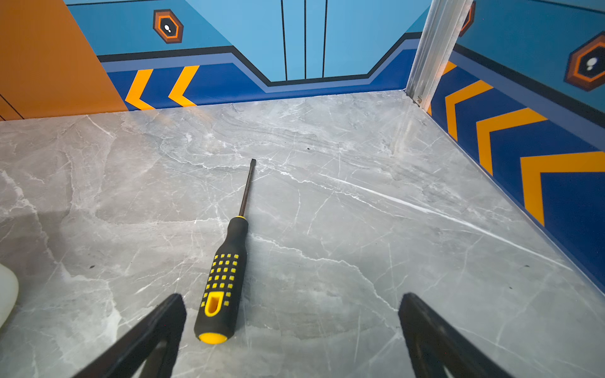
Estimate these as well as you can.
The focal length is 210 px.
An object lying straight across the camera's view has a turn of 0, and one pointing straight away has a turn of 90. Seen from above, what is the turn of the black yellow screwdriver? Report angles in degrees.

90

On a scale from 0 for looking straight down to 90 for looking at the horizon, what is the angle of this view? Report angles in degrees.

43

